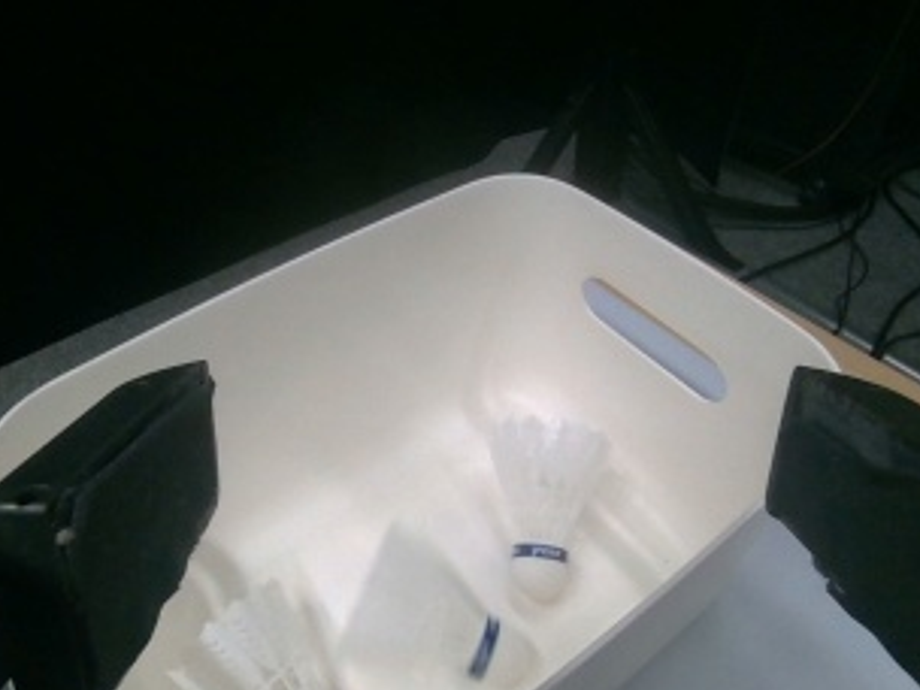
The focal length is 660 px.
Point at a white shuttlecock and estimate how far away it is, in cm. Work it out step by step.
Location: (549, 455)
Opposite edges: (511, 577), (555, 423)
Size in the image = sqrt((555 - 511)^2 + (577 - 423)^2) = 160 px
True size ≈ 8.8 cm
Distance from the camera = focal length * true size / size in the image = 660 * 8.8 / 160 = 36.3 cm
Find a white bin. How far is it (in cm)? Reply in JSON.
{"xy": [425, 331], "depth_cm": 34.2}
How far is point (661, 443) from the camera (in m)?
0.314
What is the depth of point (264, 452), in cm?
32.4
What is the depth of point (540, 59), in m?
1.507
